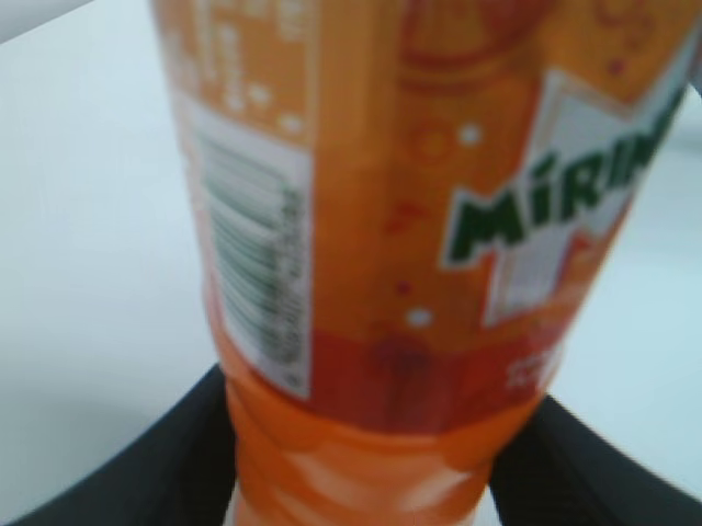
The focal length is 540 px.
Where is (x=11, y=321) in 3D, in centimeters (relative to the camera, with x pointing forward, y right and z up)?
(18.2, -11.3, -2.6)

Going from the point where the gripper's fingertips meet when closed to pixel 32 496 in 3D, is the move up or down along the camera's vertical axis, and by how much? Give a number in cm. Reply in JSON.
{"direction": "down", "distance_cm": 2.9}

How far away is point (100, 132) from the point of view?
0.271 meters

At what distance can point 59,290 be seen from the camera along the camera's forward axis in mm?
193

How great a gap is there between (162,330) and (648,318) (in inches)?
6.57

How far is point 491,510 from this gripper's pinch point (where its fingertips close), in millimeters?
50

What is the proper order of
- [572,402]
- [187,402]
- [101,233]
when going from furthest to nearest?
[101,233], [572,402], [187,402]

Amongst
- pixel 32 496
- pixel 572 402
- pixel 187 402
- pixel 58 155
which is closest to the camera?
pixel 187 402

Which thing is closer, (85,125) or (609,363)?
(609,363)

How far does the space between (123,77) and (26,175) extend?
99 mm

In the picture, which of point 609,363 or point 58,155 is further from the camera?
point 58,155

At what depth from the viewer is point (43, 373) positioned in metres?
0.167

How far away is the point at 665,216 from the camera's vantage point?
0.232 m

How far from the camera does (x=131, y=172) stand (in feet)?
0.809

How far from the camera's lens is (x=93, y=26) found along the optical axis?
1.202 feet

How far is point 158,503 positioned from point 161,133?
0.230m

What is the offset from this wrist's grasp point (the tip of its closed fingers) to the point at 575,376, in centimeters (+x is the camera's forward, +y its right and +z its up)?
(5.2, 6.8, -0.6)

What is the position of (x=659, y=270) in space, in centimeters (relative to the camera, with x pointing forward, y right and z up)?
(20.8, 11.8, -1.0)

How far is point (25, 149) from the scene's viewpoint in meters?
0.257

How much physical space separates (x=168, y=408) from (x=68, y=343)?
4.4cm

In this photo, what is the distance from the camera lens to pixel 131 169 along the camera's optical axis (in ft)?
0.814

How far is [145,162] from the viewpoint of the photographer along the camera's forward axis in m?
0.253

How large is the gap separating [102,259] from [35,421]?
67mm

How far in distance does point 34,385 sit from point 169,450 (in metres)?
0.105

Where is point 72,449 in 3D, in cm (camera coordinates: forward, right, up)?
(15.0, -7.6, -5.6)

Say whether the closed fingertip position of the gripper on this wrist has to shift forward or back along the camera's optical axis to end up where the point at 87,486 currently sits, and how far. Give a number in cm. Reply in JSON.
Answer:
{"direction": "back", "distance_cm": 4.5}

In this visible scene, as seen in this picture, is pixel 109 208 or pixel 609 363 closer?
pixel 609 363
